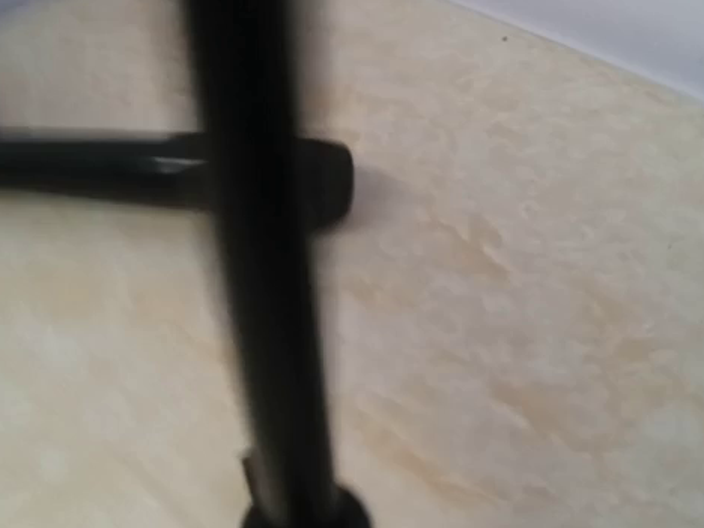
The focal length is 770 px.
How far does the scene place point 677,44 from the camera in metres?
0.488

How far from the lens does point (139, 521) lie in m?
0.275

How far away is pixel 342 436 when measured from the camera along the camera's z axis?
30.0cm

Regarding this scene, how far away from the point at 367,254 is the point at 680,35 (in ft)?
0.925

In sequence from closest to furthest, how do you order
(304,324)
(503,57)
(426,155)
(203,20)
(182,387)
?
(203,20) → (304,324) → (182,387) → (426,155) → (503,57)

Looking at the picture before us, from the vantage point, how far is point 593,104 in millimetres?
467

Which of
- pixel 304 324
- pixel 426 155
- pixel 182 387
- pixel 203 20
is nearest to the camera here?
pixel 203 20

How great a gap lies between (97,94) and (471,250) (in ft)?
0.913

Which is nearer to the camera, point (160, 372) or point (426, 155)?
point (160, 372)

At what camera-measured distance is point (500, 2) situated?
22.44 inches

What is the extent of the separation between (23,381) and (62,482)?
59 mm

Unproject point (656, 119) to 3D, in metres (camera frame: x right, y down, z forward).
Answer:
(0.190, -0.090, 0.455)

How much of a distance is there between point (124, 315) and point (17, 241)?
8.9 centimetres

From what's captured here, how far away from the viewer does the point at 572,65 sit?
502 mm

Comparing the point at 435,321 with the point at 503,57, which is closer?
the point at 435,321

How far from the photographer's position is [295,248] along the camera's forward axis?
2.58 inches

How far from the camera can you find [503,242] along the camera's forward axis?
1.241 ft

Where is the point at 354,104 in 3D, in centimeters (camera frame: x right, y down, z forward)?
(0.1, -9.9, 47.1)

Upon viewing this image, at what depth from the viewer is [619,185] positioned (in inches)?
16.07

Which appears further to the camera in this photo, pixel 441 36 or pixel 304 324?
pixel 441 36

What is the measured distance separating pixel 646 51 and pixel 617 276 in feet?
0.747

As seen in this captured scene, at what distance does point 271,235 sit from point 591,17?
522mm

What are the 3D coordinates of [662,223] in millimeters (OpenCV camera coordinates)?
(163, -21, 386)
